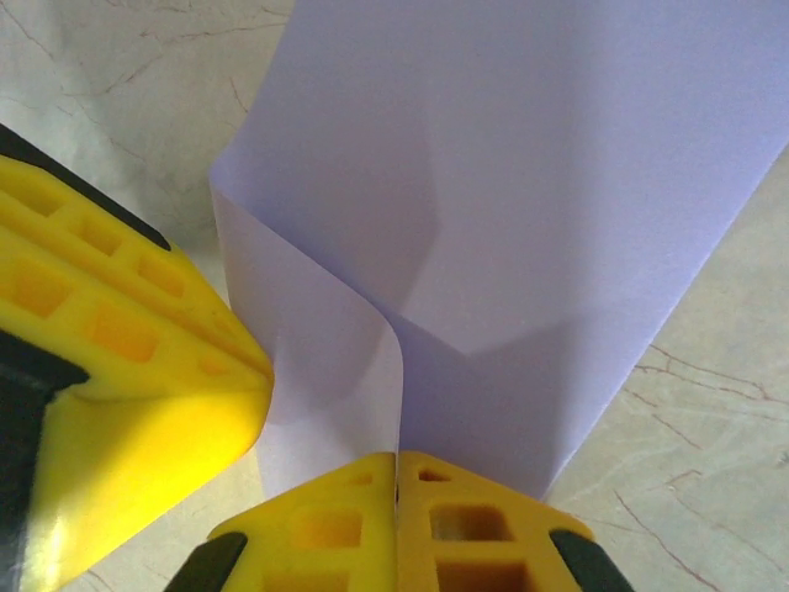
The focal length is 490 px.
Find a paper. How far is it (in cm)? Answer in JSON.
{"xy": [519, 173], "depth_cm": 8.5}
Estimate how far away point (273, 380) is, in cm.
9.0
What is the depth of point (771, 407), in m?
0.071
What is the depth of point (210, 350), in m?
0.079
